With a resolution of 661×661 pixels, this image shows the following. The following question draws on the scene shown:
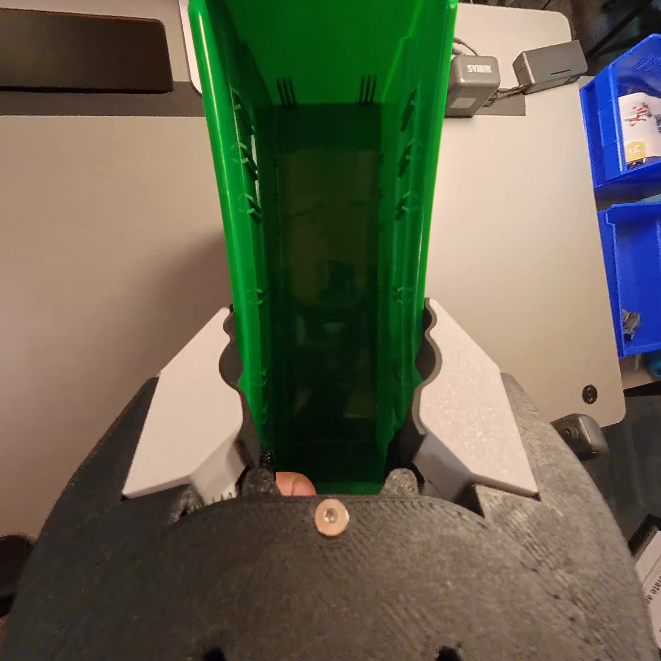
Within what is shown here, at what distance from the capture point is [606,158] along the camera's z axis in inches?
21.04

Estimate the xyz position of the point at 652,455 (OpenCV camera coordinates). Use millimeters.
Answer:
(1889, 737, 1628)

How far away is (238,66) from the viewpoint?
0.140 m

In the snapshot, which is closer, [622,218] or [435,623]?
[435,623]

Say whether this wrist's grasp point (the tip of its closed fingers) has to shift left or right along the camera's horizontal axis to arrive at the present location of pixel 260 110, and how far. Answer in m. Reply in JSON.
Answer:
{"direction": "left", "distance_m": 0.044}

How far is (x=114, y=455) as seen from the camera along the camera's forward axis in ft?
0.212

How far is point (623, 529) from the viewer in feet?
5.090

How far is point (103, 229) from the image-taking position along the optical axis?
0.355m

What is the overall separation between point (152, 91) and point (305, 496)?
52.8 centimetres

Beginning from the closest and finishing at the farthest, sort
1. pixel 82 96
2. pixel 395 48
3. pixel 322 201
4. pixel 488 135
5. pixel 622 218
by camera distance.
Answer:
pixel 395 48 < pixel 322 201 < pixel 82 96 < pixel 488 135 < pixel 622 218

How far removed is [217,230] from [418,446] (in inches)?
15.61

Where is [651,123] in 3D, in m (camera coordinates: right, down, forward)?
(0.660, -0.426, 0.569)

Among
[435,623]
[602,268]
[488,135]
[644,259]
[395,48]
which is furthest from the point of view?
[644,259]

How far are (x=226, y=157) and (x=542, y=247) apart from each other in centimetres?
55.7

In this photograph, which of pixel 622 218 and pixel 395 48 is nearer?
pixel 395 48

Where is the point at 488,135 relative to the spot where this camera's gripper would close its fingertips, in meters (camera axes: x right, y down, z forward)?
(0.267, -0.315, 0.318)

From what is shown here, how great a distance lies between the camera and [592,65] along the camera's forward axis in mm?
1553

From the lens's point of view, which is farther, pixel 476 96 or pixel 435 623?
pixel 476 96

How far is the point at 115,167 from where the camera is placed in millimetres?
359

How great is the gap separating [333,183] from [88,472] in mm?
207

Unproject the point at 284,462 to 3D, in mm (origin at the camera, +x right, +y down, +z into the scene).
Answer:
(-35, 100, 210)

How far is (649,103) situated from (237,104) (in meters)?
0.893

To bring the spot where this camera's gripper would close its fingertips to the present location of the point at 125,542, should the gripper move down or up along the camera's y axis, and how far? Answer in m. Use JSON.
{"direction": "down", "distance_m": 0.055}

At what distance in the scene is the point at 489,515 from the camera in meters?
0.054

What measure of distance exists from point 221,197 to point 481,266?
456 millimetres

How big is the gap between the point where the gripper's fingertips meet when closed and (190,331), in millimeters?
291

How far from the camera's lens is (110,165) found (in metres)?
0.358
